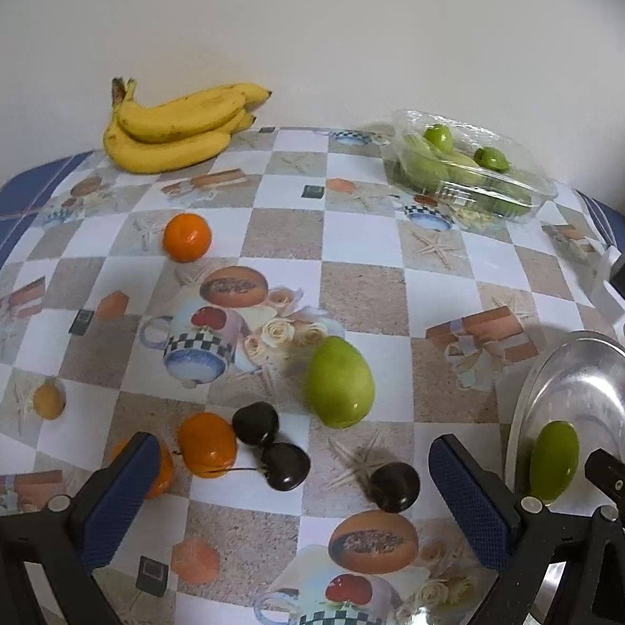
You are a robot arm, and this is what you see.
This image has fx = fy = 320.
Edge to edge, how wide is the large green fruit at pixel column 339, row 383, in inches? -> Around 1.8in across.
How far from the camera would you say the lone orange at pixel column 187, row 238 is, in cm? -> Approximately 23.2cm.
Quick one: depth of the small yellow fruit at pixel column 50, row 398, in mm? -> It's about 181mm away.
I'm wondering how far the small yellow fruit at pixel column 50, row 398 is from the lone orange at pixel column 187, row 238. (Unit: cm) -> Estimated: 16.0cm.
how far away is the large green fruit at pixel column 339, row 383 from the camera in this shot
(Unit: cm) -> It's 16.9cm away.
